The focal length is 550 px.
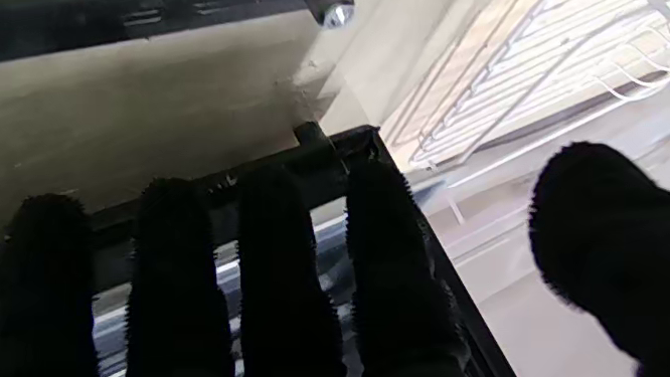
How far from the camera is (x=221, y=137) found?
27.4 centimetres

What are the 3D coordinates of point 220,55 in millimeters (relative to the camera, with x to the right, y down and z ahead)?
(-43, -51, 207)

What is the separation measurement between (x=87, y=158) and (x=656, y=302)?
8.59 inches

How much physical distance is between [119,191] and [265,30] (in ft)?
0.410

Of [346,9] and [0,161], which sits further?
[0,161]

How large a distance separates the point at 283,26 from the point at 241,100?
0.171ft

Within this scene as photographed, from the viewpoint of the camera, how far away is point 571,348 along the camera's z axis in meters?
0.644

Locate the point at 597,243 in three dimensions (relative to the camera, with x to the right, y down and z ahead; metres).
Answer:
(0.036, 0.008, 0.075)

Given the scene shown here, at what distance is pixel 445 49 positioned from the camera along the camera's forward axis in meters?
0.315

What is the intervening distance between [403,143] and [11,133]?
0.315 m

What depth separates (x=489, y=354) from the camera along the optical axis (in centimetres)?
26.0

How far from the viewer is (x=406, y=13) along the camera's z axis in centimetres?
25.0

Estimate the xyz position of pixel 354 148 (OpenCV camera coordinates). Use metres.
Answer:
(0.010, -0.021, 0.276)

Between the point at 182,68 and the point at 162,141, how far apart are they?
55 mm

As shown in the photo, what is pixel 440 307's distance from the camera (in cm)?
11.6

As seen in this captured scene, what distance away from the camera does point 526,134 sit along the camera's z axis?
0.683 meters

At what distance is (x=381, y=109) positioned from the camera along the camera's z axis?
0.351 meters

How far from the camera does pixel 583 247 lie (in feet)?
0.252

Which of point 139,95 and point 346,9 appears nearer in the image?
point 346,9

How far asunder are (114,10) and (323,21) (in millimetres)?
55
